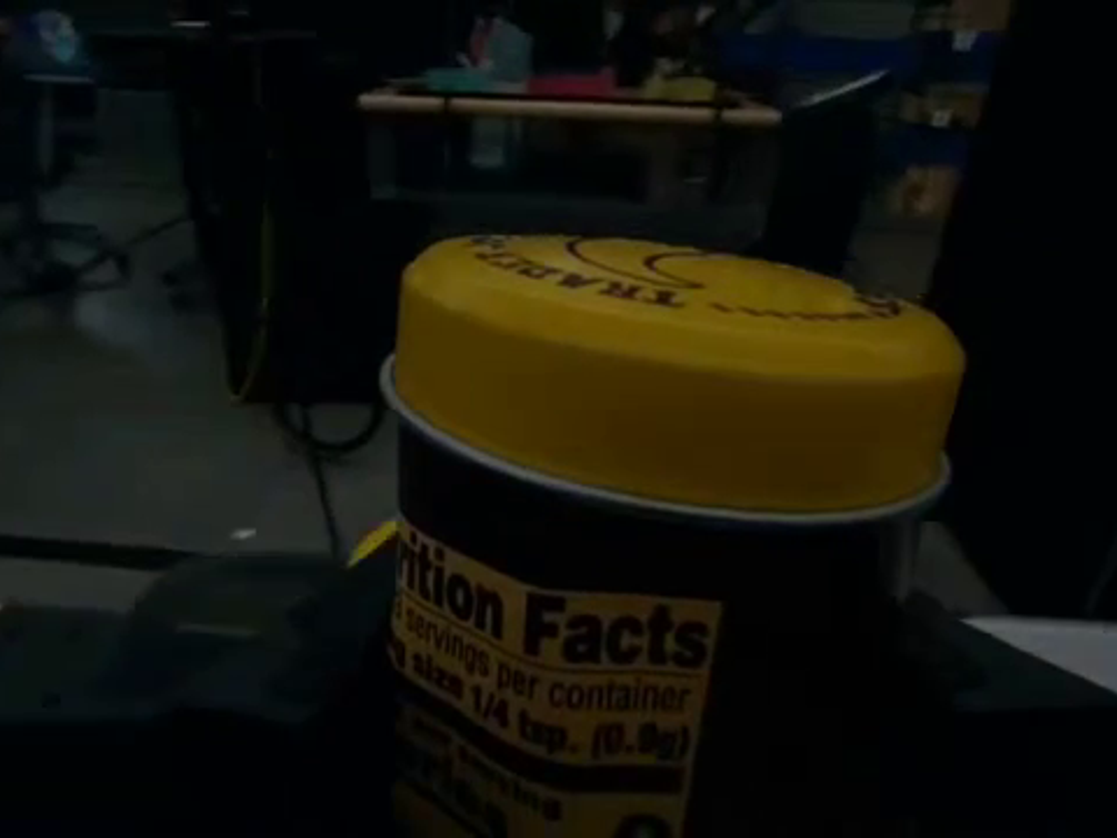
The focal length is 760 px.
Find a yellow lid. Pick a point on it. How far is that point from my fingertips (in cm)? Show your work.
Where the fingertips would meet: pixel (582, 558), depth: about 11.0 cm
Yellow lid: pixel (671, 373), depth: about 5.3 cm
Ahead = object depth - fingertip depth = 5.3 - 11.0 = -5.7 cm
Right of the fingertips: about 0.1 cm
Down from the fingertips: about -2.3 cm
Total distance = sqrt(ahead^2 + right^2 + down^2) = sqrt((-5.7)^2 + 0.1^2 + (-2.3)^2) = 6.1 cm
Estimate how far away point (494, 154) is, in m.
2.547
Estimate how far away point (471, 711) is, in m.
0.067
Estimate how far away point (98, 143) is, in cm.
363.4
